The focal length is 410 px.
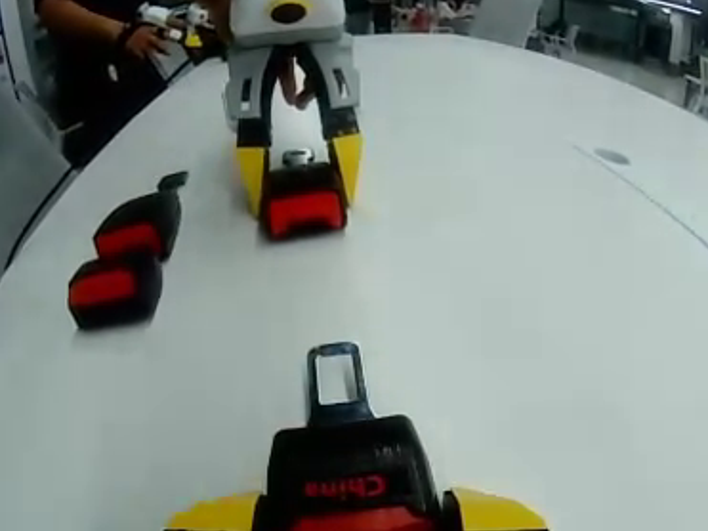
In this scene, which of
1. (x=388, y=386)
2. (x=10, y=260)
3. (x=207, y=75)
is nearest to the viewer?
(x=388, y=386)

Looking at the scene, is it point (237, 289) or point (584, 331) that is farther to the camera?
point (237, 289)

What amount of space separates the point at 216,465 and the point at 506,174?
0.301m

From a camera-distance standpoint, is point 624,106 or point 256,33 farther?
point 624,106

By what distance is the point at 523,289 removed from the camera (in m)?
0.203

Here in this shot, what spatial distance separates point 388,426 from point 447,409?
42 mm

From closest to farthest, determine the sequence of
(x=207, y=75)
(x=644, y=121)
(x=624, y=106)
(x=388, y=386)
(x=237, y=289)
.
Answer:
1. (x=388, y=386)
2. (x=237, y=289)
3. (x=644, y=121)
4. (x=624, y=106)
5. (x=207, y=75)

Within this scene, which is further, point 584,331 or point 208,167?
point 208,167

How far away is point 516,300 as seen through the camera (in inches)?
7.75

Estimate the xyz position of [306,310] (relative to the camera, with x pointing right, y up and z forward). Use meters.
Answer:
(-0.024, -0.022, 0.201)

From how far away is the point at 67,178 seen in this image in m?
0.445

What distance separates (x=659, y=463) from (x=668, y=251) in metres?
0.179

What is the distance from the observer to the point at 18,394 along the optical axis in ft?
0.535

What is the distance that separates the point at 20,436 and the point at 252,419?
13.4cm

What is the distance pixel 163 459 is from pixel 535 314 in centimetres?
18.5

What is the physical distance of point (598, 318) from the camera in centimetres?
18.2

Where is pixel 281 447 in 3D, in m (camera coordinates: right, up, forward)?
(-0.022, -0.055, 0.113)

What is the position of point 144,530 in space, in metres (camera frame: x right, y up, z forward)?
(-0.078, -0.095, 0.111)

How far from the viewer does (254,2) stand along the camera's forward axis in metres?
0.208

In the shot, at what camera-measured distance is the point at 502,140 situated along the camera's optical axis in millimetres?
390

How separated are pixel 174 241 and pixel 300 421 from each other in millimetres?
176

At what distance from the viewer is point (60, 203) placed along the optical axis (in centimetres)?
39.1

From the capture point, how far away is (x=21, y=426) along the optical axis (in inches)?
5.73
